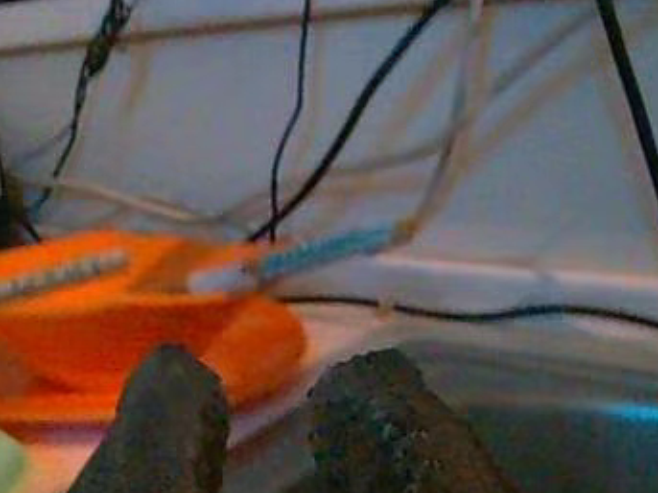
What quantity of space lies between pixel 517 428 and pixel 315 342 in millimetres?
122

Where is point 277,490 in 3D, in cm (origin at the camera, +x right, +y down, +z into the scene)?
(-2.0, 9.3, 28.5)

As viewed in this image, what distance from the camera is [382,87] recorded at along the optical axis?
0.486 meters

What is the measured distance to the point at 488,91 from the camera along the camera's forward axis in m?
0.460

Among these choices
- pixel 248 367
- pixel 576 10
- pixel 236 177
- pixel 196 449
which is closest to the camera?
pixel 196 449

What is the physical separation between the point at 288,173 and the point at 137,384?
0.442m

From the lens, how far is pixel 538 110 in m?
0.450

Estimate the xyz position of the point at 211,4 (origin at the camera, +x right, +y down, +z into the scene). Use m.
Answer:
(-0.081, -0.165, 0.532)

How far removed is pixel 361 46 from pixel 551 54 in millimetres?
113

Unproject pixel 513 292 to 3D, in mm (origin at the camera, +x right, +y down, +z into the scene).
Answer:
(108, 29, 474)

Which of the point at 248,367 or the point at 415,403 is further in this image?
the point at 248,367

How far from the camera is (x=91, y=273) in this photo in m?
0.220

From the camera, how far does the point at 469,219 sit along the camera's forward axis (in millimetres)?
483

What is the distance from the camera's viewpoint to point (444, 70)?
46.8 centimetres

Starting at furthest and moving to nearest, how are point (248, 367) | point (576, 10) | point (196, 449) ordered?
point (576, 10) > point (248, 367) > point (196, 449)

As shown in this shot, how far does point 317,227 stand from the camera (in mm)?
527

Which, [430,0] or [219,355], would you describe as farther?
[430,0]

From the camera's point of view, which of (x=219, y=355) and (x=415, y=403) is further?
(x=219, y=355)

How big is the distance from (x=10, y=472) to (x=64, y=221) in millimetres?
433

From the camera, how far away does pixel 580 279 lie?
0.459 m

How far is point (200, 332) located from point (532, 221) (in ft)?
0.711

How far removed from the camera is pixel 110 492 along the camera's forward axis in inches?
2.59

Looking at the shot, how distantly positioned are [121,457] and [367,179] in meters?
0.440
